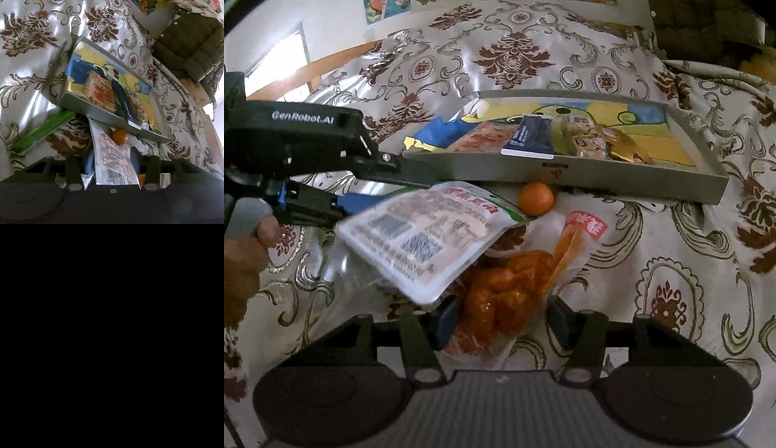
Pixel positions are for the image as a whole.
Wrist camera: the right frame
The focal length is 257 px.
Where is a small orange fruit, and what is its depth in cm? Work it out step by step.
Position in the image: (537, 199)
Edge pixels: (519, 208), (551, 190)
Span in pixels = sqrt((551 - 519)^2 + (208 - 190)^2) = 37 px
True span ≈ 3.5 cm
Distance = focal length * true span / span in pixels = 257 * 3.5 / 37 = 24.3 cm
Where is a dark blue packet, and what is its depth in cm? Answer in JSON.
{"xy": [529, 140], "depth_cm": 23.8}
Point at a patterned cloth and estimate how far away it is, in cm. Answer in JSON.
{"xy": [673, 276], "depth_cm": 15.6}
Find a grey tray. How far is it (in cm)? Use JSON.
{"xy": [569, 169], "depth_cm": 22.1}
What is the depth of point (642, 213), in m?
0.189
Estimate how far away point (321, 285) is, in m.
0.176
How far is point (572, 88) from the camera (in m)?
0.415
